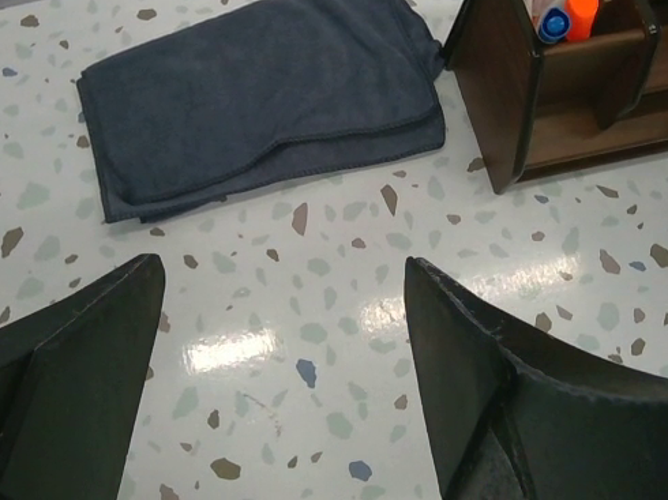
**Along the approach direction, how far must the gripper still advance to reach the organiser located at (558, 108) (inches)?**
Around 8.9 inches to go.

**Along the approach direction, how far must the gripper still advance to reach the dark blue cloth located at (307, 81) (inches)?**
Around 11.4 inches to go.

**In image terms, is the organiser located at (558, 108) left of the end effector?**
no

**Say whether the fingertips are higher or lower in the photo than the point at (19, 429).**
In the photo, the fingertips appear higher than the point at (19, 429).

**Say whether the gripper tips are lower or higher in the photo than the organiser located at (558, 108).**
In the photo, the gripper tips appear lower than the organiser located at (558, 108).

